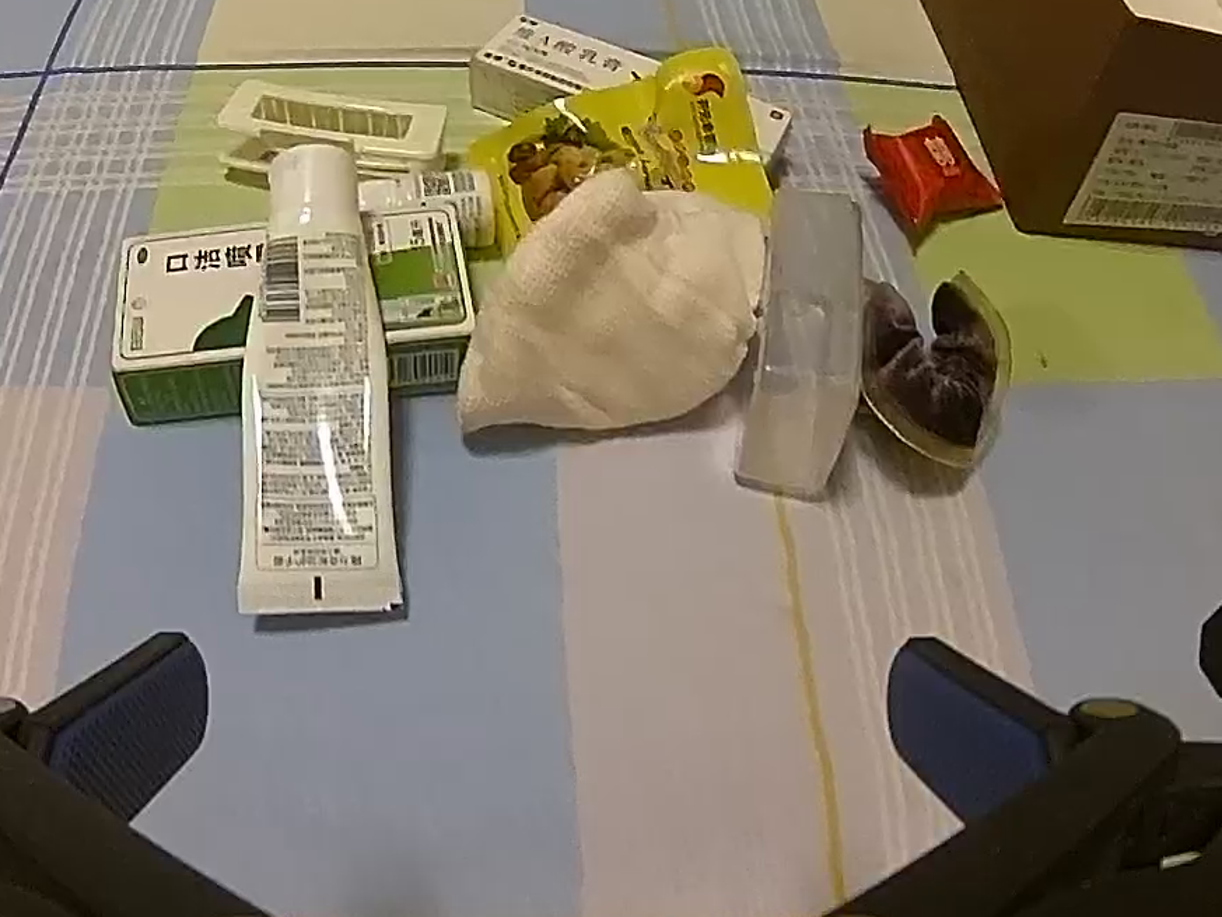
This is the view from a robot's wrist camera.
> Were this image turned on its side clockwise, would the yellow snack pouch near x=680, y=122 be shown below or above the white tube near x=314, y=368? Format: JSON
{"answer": "below"}
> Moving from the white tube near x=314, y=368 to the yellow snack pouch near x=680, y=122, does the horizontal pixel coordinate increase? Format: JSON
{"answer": "yes"}
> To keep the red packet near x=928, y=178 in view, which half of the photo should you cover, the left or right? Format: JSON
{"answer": "left"}
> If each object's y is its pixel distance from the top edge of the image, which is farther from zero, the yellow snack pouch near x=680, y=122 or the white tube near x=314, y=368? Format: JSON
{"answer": "the white tube"}
